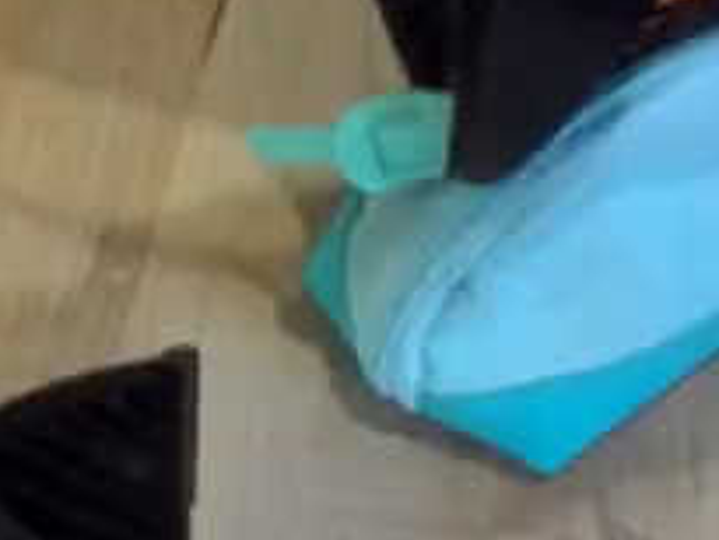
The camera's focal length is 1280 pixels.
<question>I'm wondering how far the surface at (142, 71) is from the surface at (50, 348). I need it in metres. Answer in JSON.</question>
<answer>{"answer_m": 0.087}</answer>
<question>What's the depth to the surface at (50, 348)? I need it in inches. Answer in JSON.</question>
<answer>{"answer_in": 11.6}</answer>
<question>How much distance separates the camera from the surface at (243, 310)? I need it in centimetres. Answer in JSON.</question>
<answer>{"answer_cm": 30.8}</answer>
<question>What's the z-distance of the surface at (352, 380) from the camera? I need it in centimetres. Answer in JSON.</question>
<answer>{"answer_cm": 30.1}</answer>
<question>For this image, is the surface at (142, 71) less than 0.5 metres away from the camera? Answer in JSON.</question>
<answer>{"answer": true}</answer>
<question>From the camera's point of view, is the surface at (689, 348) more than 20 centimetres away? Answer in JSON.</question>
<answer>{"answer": true}</answer>
